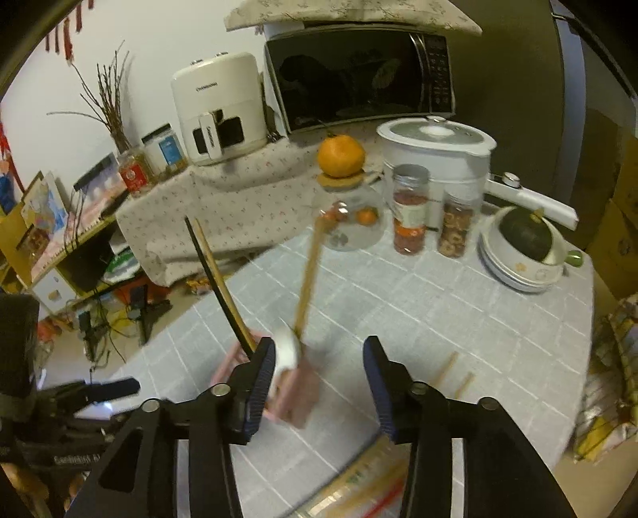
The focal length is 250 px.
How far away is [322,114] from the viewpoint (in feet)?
1.52

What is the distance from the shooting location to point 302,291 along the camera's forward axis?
19.7 cm

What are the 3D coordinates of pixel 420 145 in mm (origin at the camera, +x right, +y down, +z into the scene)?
(157, -211, 319)

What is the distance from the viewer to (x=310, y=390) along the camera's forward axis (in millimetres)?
251

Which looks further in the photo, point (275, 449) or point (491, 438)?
point (275, 449)

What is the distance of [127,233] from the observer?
570mm

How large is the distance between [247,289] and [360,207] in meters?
0.25

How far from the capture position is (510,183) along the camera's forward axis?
32.8cm

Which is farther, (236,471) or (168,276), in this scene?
(168,276)

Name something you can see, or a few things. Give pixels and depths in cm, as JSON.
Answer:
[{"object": "squash", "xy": [526, 238], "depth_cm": 26.3}, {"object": "white cooker", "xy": [434, 147], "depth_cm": 30.9}, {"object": "pink holder", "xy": [295, 394], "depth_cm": 20.9}, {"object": "blurred white spoon", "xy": [287, 351], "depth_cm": 20.5}]

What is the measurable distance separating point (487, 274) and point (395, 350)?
216 millimetres

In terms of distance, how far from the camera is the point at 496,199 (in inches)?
18.31

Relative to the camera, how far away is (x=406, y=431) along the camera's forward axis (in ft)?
0.21

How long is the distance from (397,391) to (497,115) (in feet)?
2.75

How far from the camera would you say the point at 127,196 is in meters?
0.56

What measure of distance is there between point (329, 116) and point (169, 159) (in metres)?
0.43

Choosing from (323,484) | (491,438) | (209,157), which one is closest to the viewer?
(491,438)

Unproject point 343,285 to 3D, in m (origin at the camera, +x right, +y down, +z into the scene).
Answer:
(0.037, 0.009, 0.391)
